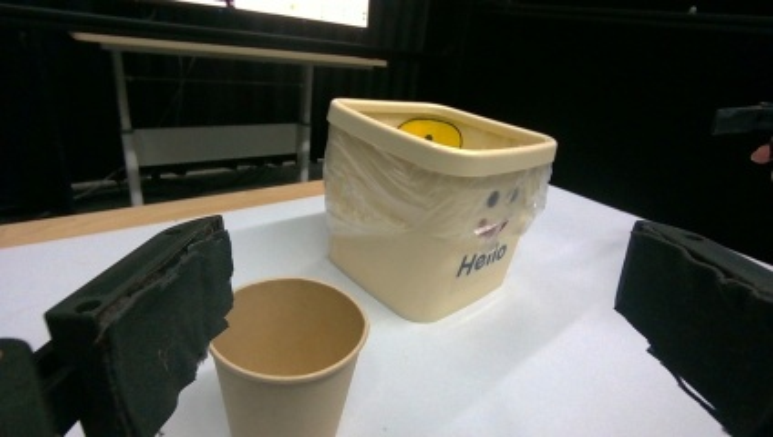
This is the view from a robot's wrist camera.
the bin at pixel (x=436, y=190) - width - 0.184m
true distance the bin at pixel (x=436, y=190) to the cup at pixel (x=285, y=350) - 0.140m
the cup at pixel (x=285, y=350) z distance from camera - 0.231m
